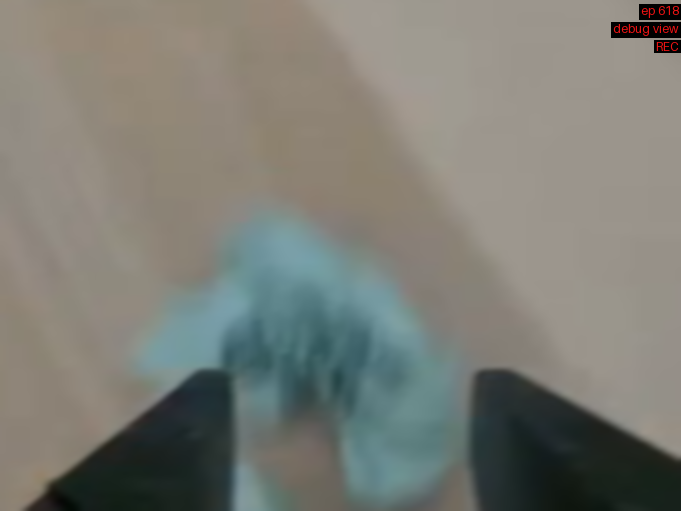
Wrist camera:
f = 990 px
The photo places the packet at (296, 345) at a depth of 15.6 cm.
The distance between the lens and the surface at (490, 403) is 10.0 cm.
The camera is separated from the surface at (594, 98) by 17.0 cm.
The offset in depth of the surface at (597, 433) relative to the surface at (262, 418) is -6.2 cm.
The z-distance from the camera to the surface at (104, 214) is 17.1 cm.
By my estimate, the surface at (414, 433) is 14.7 cm from the camera.
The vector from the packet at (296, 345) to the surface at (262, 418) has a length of 1.3 cm.
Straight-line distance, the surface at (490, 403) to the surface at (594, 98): 8.6 cm.
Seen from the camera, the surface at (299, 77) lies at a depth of 17.9 cm.
